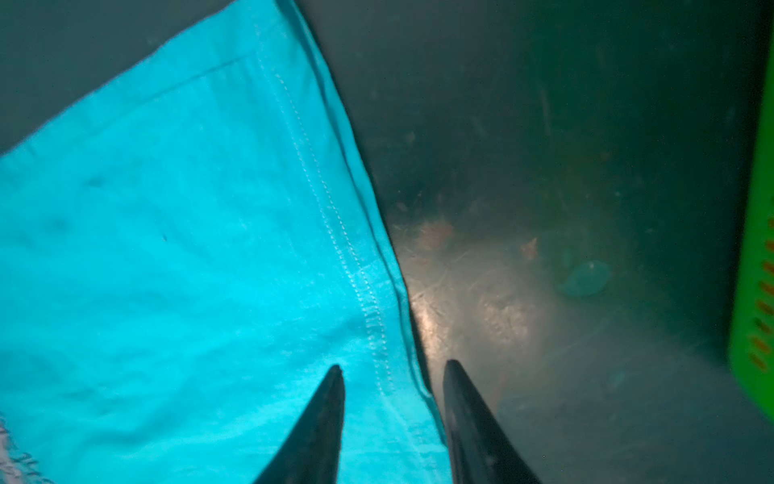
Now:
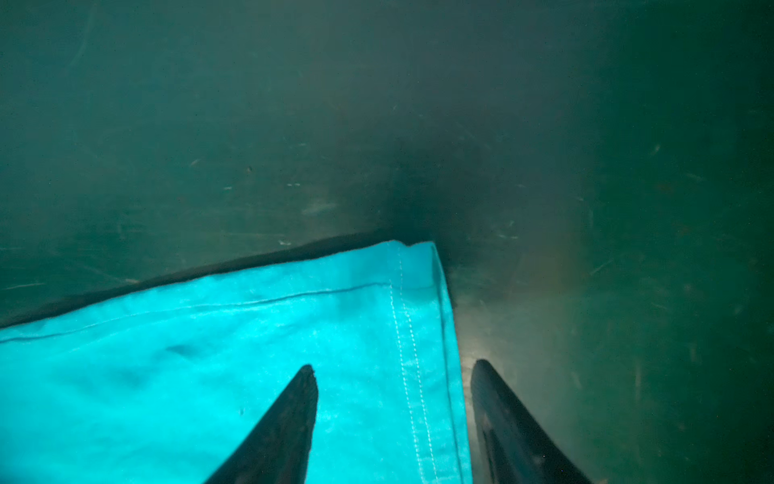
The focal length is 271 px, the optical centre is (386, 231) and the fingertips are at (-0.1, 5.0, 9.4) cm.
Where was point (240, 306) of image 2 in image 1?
[124, 115]
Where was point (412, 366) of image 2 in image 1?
[304, 146]
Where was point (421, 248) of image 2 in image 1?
out of view
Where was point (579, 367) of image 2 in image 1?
[478, 107]
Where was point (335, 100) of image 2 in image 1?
out of view
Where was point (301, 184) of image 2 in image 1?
out of view
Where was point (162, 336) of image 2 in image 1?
[72, 173]
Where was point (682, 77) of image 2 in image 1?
out of view
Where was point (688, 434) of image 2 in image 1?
[613, 163]
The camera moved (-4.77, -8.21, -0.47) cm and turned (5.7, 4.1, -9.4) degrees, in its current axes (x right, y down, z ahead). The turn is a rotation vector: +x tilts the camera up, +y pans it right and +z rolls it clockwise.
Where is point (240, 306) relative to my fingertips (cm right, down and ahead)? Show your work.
Same point in image 1: (124, 115)
Lens distortion: small
Without the rotation = (124, 115) rotated by (-5.7, -4.1, 9.4) degrees = (119, 96)
Disparity in y = 96 - 306 = -210 px
Pixels from centre = 96 - 231 = -135 px
Depth = (focal length · move down - pixels from centre · move ahead) / disparity = (271 · (-8.21) - (-135) · (-0.47)) / (-210) = (-2224.91 - 63.45) / (-210) = -2288.36 / (-210) = 10.9 cm
Right of the camera ≈ -5.9 cm
Down from the camera ≈ 2.8 cm
Offset = (right, down, depth) - fingertips = (-5.9, 2.8, 10.9) - (-0.1, 5.0, 9.4) = (-5.8, -2.2, 1.5) cm
Between the fingers? no
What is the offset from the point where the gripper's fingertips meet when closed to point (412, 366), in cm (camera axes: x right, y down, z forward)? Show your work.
Same point in image 1: (304, 146)
Lens distortion: small
Without the rotation = (304, 146) rotated by (-5.7, -4.1, 9.4) degrees = (298, 160)
Disparity in y = 160 - 366 = -206 px
Pixels from centre = 160 - 231 = -71 px
Depth = (focal length · move down - pixels from centre · move ahead) / disparity = (271 · (-8.21) - (-71) · (-0.47)) / (-206) = (-2224.91 - 33.37) / (-206) = -2258.28 / (-206) = 11.0 cm
Right of the camera ≈ 1.0 cm
Down from the camera ≈ 5.1 cm
Offset = (right, down, depth) - fingertips = (1.0, 5.1, 11.0) - (-0.1, 5.0, 9.4) = (1.1, 0.1, 1.6) cm
Between the fingers? maybe
